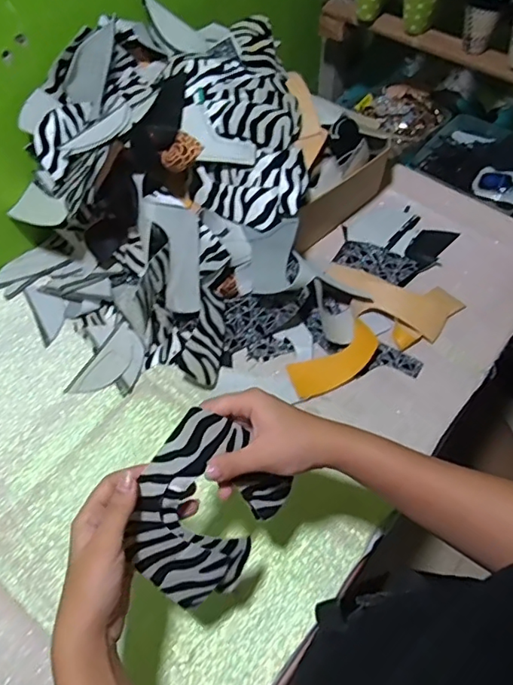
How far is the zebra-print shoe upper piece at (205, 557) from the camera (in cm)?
43.3
